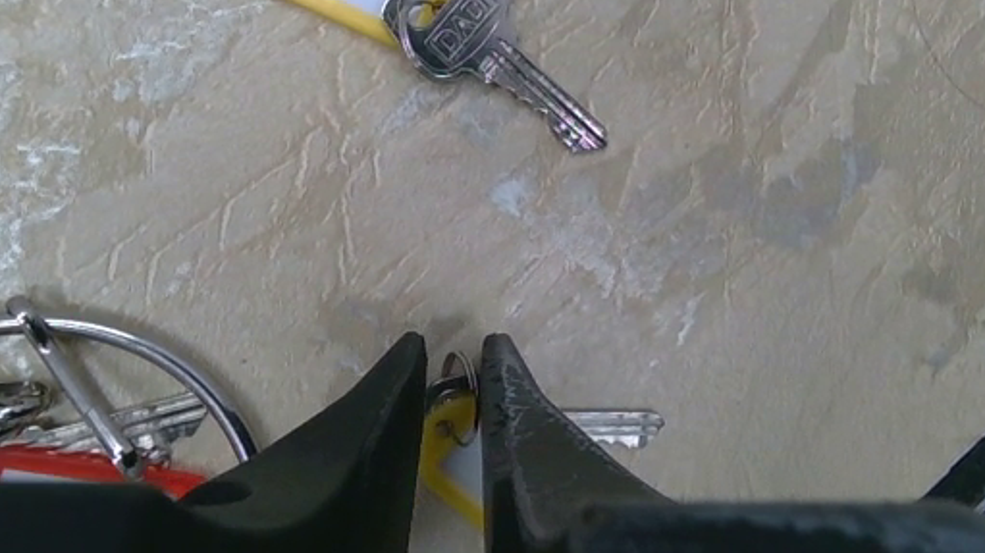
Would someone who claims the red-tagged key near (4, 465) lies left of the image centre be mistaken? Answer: no
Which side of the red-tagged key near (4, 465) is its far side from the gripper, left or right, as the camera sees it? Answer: left
